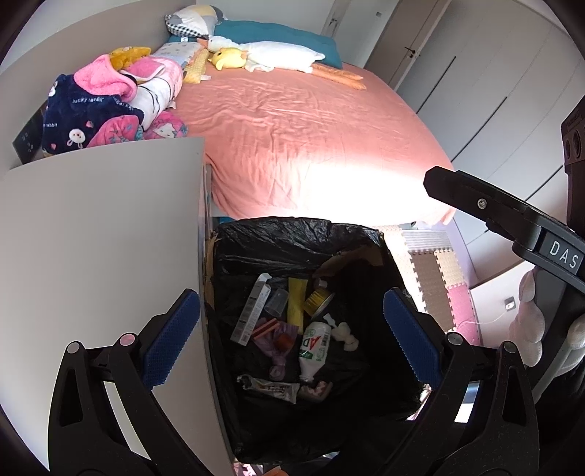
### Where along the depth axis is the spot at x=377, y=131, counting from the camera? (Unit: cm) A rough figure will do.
Approximately 104 centimetres.

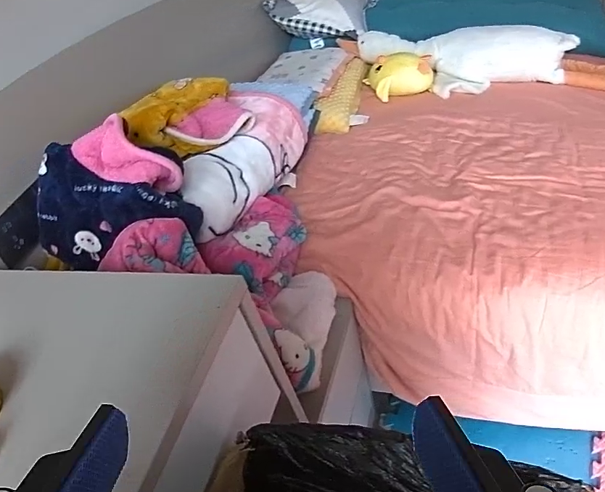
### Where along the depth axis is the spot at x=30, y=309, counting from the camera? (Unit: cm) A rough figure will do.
Approximately 46 centimetres.

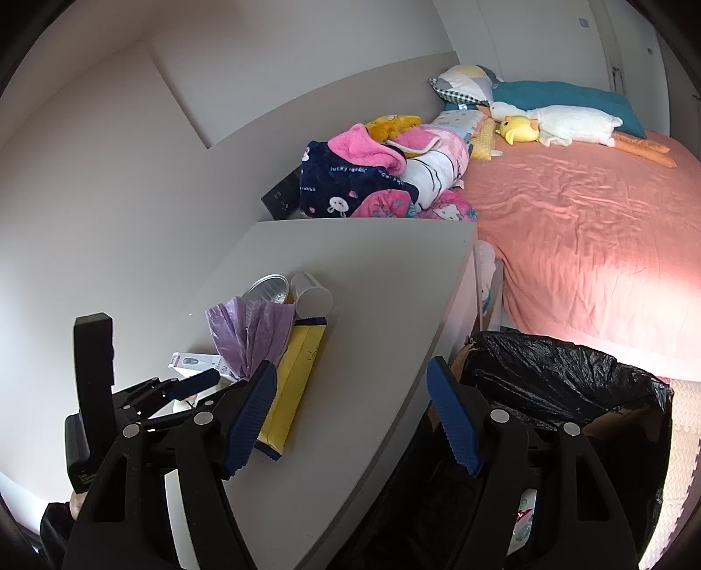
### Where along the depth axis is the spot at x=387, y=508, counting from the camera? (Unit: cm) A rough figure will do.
Approximately 22 centimetres.

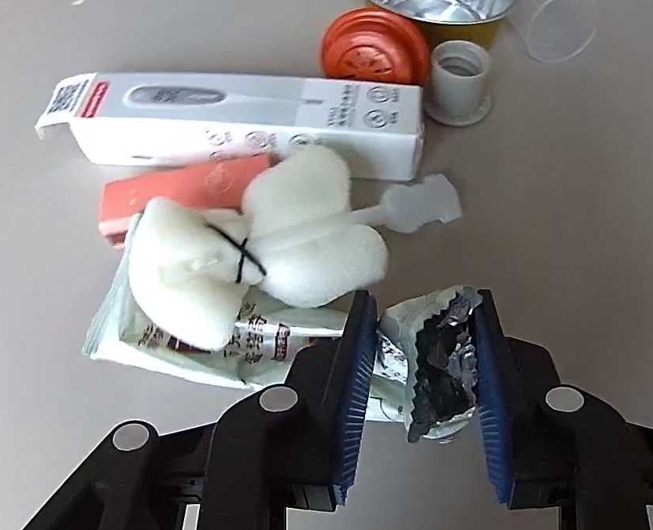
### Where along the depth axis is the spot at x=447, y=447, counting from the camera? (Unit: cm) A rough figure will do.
Approximately 14 centimetres.

